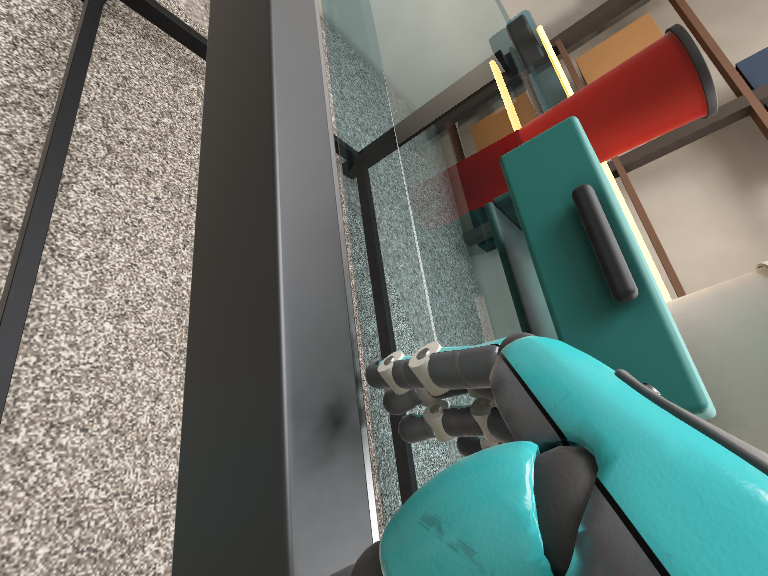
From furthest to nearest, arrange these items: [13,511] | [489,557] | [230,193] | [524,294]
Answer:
[13,511]
[524,294]
[230,193]
[489,557]

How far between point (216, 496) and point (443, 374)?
0.281ft

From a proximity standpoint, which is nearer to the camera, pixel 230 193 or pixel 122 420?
pixel 230 193

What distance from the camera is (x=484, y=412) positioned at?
0.117 metres

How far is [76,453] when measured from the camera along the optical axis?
743mm

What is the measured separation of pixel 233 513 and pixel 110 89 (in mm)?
1297

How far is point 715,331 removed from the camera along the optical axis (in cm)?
27.7

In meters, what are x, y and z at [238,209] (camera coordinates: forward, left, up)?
(0.171, 0.060, 0.032)

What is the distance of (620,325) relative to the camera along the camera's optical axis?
0.493 ft

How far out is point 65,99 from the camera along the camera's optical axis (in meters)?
0.854

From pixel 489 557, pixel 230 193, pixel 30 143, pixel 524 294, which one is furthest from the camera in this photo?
pixel 30 143

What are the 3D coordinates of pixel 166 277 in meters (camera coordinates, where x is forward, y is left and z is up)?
(1.004, 0.526, 0.025)

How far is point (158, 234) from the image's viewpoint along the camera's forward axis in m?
1.029

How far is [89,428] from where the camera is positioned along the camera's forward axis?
0.772 metres

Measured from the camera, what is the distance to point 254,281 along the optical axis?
0.149m

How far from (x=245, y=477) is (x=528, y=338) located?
94 millimetres

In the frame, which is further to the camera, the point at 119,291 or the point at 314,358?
the point at 119,291

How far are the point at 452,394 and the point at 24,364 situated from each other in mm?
897

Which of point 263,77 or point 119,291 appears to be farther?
point 119,291

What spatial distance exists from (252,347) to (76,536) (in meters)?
0.838

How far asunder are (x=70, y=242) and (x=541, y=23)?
2.754m

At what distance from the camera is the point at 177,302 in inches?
39.45

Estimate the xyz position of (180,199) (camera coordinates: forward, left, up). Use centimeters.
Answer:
(111.9, 54.8, 23.8)
